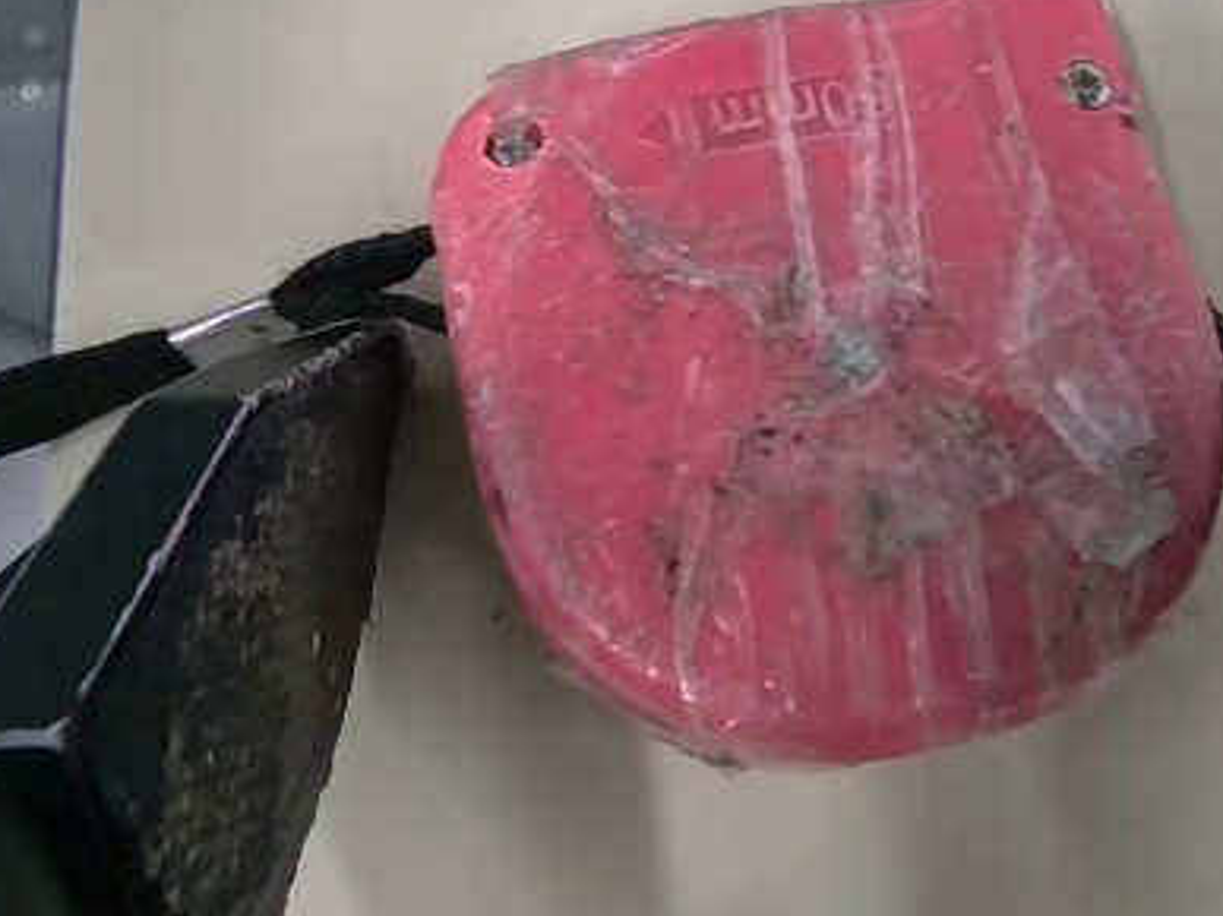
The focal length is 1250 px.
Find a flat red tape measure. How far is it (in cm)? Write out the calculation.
Pixel: (826, 446)
Endpoints: (767, 15), (919, 751)
Size in the image = sqrt((919 - 767)^2 + (751 - 15)^2) = 752 px
Physical size: about 5.4 cm
Distance from the camera = focal length * physical size / size in the image = 1250 * 5.4 / 752 = 9.0 cm
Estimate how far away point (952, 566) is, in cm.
8.3
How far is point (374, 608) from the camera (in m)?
0.095
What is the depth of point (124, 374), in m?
0.097
